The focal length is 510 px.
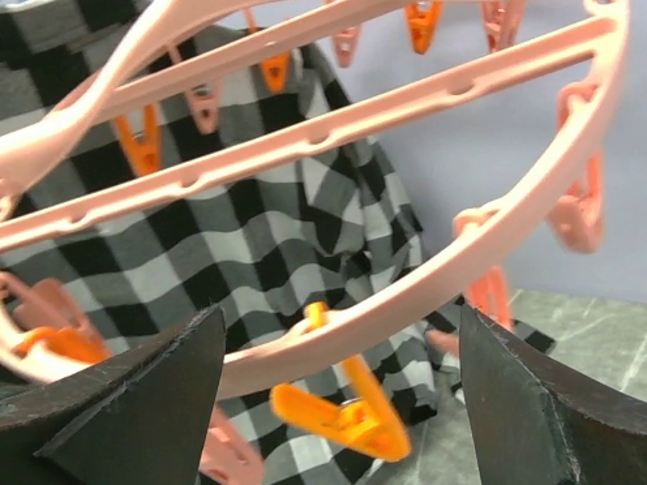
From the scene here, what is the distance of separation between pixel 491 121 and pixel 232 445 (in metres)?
0.381

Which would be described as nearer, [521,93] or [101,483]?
[101,483]

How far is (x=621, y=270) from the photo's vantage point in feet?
1.674

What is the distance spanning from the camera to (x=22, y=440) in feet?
0.208

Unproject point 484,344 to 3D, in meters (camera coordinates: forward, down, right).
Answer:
(0.117, 0.024, 0.038)

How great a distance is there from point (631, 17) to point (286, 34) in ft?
0.838

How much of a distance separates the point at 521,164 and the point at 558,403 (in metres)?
0.446

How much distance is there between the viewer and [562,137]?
0.149 m

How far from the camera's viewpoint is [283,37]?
28.4cm

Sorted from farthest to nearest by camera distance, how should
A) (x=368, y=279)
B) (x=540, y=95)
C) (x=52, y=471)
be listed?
1. (x=368, y=279)
2. (x=540, y=95)
3. (x=52, y=471)

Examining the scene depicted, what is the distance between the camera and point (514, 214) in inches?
5.69

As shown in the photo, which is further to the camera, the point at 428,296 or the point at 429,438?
the point at 429,438

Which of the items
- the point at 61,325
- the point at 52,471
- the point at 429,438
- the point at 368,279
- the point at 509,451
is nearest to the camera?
the point at 52,471

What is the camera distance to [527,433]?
0.084 m

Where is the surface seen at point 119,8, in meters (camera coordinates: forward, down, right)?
(0.369, -0.163, -0.142)

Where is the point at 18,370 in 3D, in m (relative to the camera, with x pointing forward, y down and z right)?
(0.195, 0.048, -0.113)

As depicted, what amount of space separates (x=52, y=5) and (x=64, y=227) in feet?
0.588

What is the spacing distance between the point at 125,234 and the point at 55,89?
131mm

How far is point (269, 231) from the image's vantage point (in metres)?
0.524

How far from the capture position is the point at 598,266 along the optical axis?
52.1 cm

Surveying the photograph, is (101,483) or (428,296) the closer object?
(101,483)

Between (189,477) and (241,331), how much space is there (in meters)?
0.465

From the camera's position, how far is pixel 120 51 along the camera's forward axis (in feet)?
0.820
